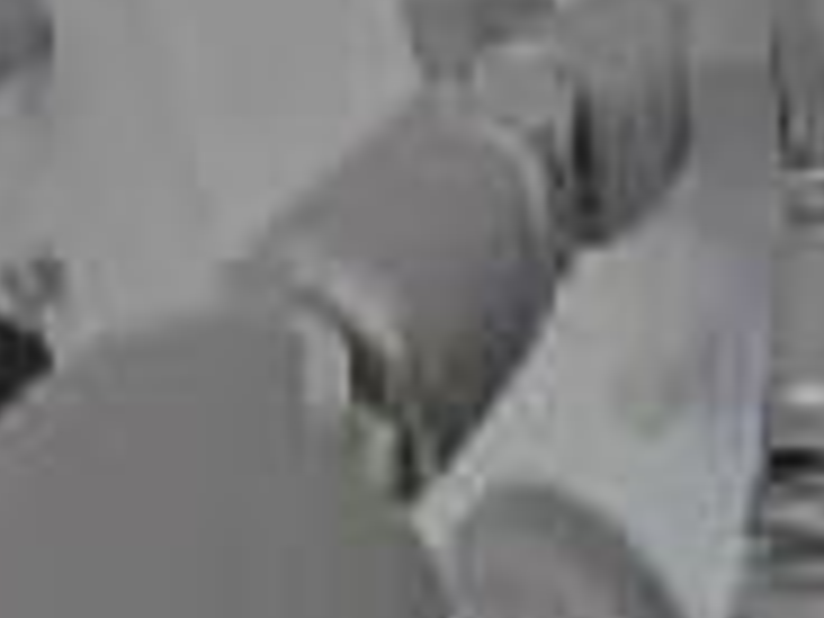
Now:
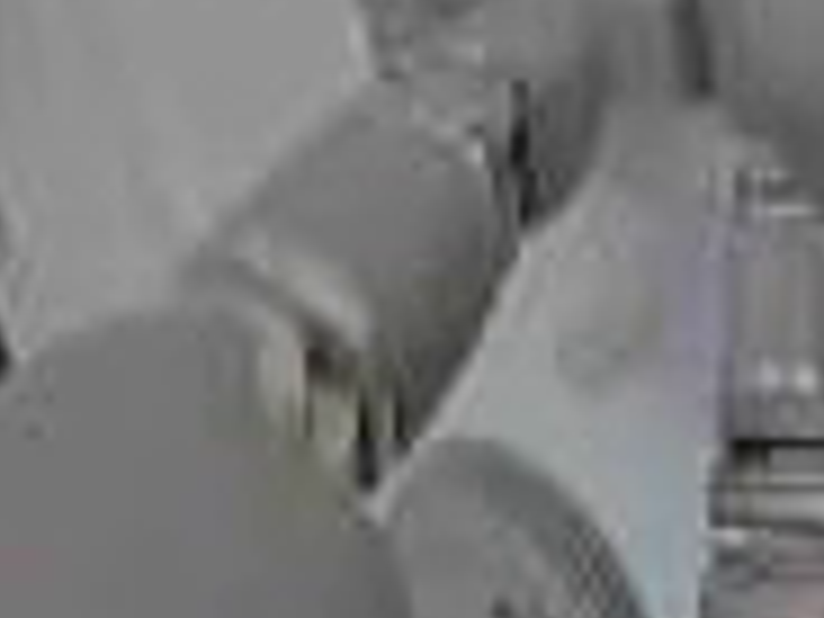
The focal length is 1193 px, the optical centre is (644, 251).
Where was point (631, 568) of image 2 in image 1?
[685, 608]
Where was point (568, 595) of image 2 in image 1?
out of view
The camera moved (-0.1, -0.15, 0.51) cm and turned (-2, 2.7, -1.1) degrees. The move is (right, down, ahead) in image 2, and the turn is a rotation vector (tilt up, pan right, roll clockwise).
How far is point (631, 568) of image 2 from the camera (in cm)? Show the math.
In image 1: (685, 608)
Lens distortion: too large to triangulate
Depth ≈ 20.7 cm
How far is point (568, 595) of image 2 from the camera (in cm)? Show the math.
In image 1: out of view, so can't triangulate
Depth ≈ 20.2 cm
